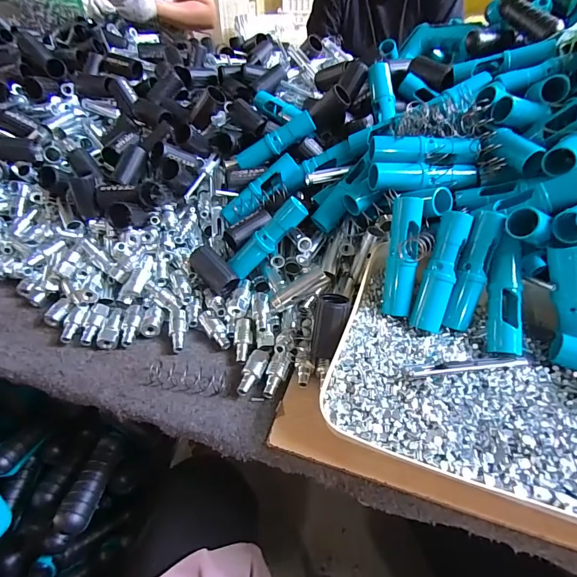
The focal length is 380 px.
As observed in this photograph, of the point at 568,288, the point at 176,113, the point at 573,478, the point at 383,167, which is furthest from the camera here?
the point at 176,113

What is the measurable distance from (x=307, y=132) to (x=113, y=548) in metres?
0.636

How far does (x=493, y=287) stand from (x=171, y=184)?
427mm

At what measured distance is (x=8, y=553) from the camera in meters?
0.552

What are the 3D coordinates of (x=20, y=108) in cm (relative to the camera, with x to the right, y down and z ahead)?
(-42.9, -28.8, 60.4)

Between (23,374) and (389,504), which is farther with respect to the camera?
(23,374)

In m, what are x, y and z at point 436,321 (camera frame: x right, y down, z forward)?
(0.147, 0.033, 0.376)

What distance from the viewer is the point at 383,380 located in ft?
1.112

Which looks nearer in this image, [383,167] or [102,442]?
[383,167]

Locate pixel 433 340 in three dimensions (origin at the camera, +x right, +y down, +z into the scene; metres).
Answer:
(0.145, 0.052, 0.378)

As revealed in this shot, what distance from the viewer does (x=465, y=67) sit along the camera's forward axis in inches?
20.35

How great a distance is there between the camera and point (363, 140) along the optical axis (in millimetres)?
492

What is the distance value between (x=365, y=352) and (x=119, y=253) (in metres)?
0.326

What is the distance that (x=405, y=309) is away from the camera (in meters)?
0.384

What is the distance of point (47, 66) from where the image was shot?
0.640 m

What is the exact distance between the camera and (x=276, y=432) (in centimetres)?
36.0

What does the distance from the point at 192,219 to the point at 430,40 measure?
1.601ft

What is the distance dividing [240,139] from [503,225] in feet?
1.296

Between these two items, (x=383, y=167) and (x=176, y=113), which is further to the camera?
(x=176, y=113)

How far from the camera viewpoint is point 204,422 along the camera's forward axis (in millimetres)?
372

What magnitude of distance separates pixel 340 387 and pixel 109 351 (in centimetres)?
26.8

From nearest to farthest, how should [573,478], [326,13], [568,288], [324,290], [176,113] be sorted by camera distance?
[573,478] → [568,288] → [324,290] → [176,113] → [326,13]

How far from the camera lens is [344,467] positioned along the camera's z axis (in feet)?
1.102
